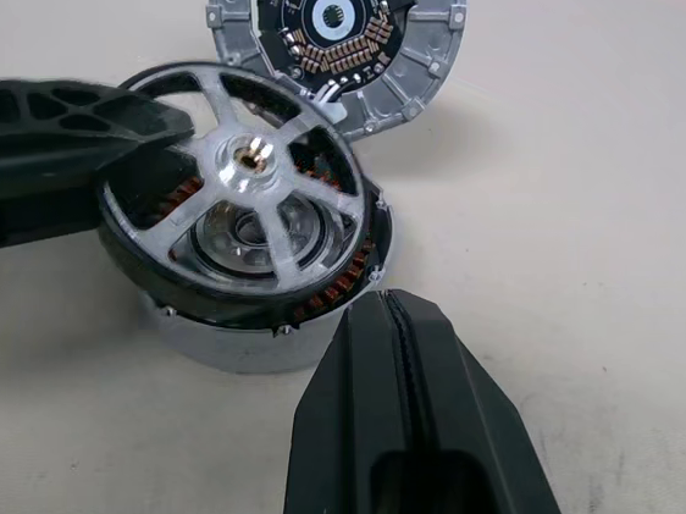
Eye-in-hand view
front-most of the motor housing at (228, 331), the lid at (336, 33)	The motor housing
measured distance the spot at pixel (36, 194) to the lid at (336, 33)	12.1 centimetres
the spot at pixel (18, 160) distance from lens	9.5 centimetres
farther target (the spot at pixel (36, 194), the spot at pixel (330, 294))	The spot at pixel (330, 294)
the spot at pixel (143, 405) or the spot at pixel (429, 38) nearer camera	The spot at pixel (143, 405)
